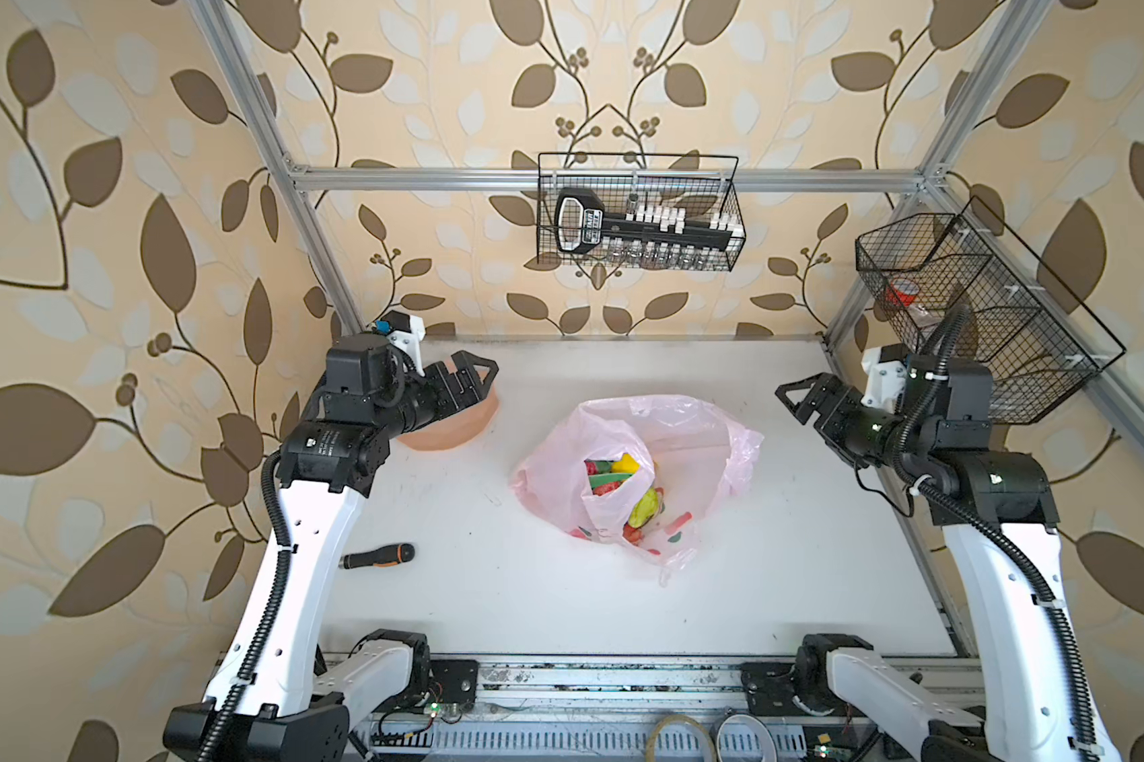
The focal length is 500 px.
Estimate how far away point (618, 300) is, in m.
1.176
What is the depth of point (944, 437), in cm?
46.5
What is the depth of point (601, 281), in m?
1.135
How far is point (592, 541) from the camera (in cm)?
87.8
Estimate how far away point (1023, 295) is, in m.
0.705
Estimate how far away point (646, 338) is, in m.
1.229
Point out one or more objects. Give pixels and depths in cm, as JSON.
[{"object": "black socket tool set", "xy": [696, 243], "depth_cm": 86.6}, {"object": "red capped plastic bottle", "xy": [906, 289], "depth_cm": 89.3}]
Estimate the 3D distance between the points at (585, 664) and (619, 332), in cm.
75.5
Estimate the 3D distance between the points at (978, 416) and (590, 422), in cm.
42.0
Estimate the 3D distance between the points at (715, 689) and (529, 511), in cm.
40.8
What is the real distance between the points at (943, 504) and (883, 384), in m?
0.203
